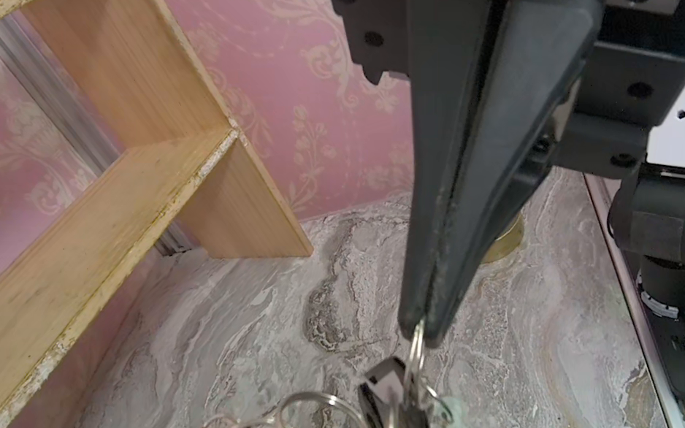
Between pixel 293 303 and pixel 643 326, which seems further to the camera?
pixel 293 303

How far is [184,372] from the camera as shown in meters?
0.670

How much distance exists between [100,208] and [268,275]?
241 mm

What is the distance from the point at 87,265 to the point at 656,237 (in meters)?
0.512

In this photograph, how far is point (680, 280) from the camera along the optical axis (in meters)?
0.394

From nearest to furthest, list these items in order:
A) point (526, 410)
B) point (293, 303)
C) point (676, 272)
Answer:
point (676, 272) < point (526, 410) < point (293, 303)

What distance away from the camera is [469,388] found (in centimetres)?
47.3

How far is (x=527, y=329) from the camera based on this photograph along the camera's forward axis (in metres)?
0.491

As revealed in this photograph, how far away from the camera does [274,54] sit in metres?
0.712

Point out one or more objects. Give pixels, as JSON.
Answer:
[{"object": "keyring", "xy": [410, 372]}]

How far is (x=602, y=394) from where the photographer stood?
413mm

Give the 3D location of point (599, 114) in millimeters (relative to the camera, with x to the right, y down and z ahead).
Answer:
(79, -29, 145)

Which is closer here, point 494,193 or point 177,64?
point 494,193

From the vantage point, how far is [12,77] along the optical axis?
0.761m

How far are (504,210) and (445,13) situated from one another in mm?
52

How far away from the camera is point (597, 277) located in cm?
49.6

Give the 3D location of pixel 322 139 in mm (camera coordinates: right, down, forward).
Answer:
(-27, -109, 785)

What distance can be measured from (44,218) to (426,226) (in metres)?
0.796
